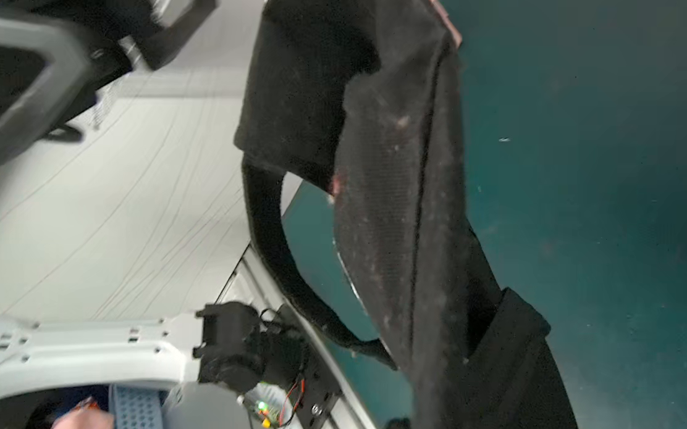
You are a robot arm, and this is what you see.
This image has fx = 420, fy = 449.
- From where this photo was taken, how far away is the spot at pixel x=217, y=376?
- 0.515 meters.
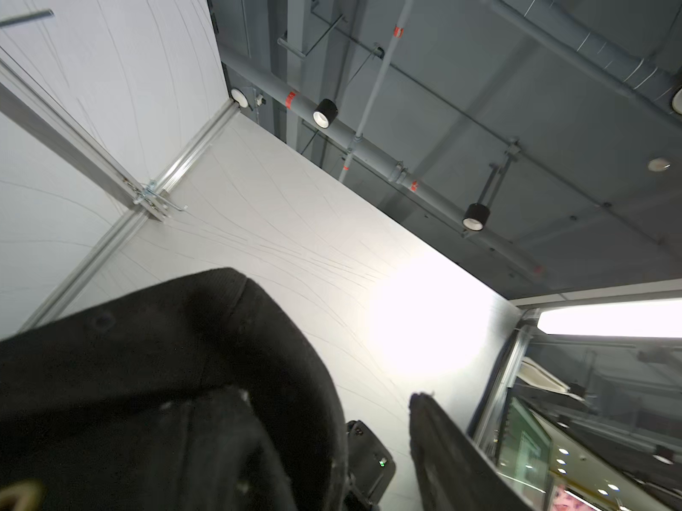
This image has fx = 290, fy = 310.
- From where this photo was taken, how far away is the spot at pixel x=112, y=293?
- 0.671 meters.
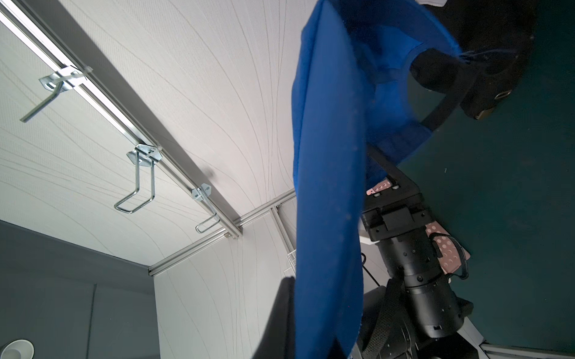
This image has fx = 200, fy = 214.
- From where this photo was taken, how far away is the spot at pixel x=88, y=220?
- 0.627 meters.
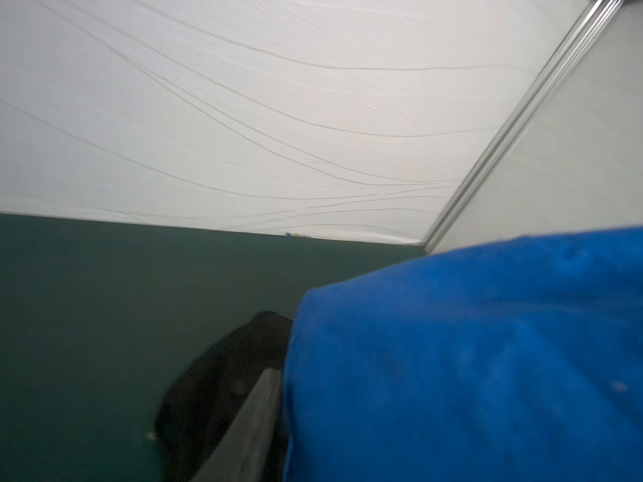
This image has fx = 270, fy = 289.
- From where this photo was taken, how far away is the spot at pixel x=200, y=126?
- 0.373 meters.
